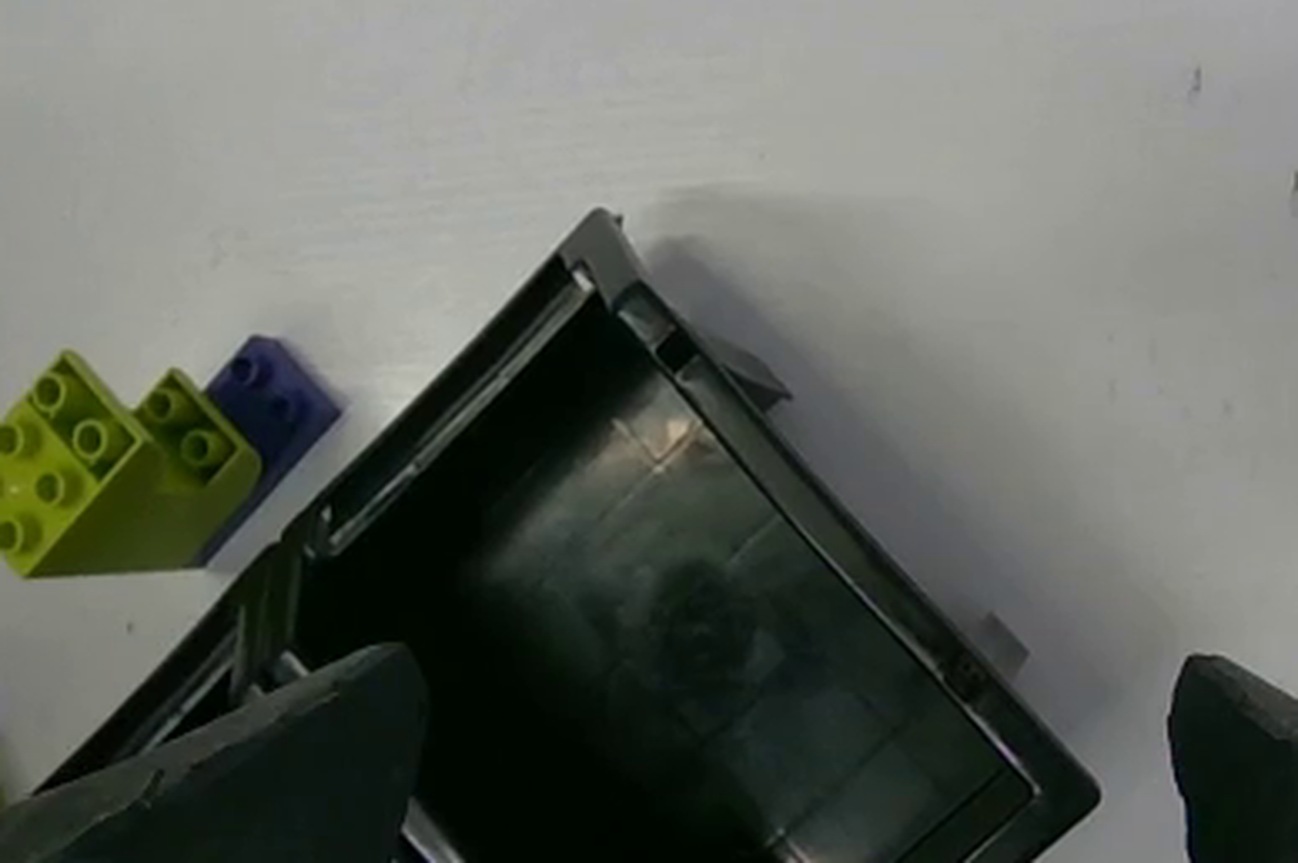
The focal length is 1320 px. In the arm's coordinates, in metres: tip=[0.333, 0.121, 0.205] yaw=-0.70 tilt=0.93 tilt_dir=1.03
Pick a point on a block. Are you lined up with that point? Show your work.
Block: pixel (85, 486)
Where the gripper would land if lowered vertically: (934, 634)
Gap right in the picture ≈ -0.201 m
Gap up in the picture ≈ 0.032 m
Picture right, in the arm's axes = (cos(yaw), sin(yaw)) = (cos(-0.70), sin(-0.70)) = (0.765, -0.644)
Picture up, in the arm's axes = (-sin(yaw), cos(yaw)) = (0.644, 0.765)
Move = gap right × picture right + gap up × picture up = -0.201 × (0.765, -0.644) + 0.032 × (0.644, 0.765) = (-0.133, 0.154) m
New position = tip + move = (0.333, 0.121) + (-0.133, 0.154) = (0.200, 0.275) m
Length of the move = √((-0.133)² + 0.154²) = 0.203 m
Lined up (within 0.02 m)? 0.203 ≥ 0.02, so no
